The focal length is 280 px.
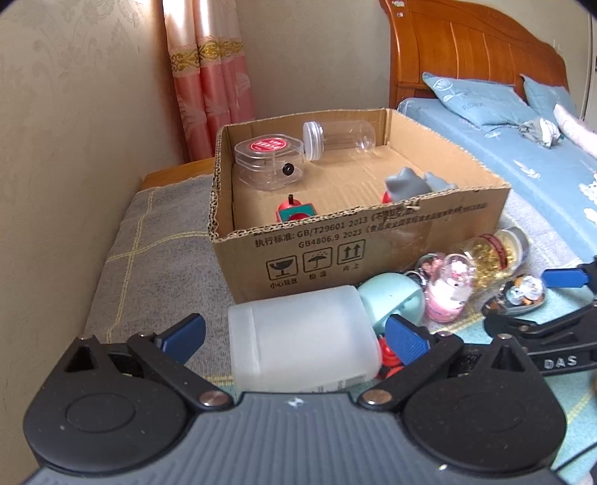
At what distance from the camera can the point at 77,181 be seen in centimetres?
23.2

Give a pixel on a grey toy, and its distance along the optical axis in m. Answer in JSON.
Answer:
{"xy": [405, 184], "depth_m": 0.219}

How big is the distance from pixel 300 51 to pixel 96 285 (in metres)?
1.306

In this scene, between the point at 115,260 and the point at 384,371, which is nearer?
the point at 384,371

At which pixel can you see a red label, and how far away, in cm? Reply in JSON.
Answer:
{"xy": [268, 145], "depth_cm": 31.5}

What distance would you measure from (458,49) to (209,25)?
127.5 centimetres

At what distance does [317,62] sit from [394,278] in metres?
1.311

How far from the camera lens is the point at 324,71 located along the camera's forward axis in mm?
1159

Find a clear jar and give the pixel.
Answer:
(337, 140)

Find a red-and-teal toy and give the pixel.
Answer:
(294, 213)

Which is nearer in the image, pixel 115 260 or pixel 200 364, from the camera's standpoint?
pixel 200 364

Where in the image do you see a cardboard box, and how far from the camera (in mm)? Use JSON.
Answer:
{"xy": [358, 238], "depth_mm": 184}

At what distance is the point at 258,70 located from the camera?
43.65 inches

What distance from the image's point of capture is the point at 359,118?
1.222ft

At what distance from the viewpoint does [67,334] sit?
0.182m

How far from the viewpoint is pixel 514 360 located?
0.066 metres

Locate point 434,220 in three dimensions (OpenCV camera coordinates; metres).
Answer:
(0.105, -0.023, 0.191)

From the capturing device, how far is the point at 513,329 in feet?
0.471

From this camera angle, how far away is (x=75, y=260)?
0.218 m

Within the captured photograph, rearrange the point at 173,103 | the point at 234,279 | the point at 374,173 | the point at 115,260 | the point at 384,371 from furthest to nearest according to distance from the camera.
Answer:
the point at 173,103 > the point at 374,173 > the point at 115,260 > the point at 234,279 > the point at 384,371

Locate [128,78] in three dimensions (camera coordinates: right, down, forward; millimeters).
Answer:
(-294, -305, 358)

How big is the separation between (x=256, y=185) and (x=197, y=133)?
44.9 cm

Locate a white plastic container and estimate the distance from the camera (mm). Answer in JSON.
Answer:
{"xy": [302, 335], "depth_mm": 154}
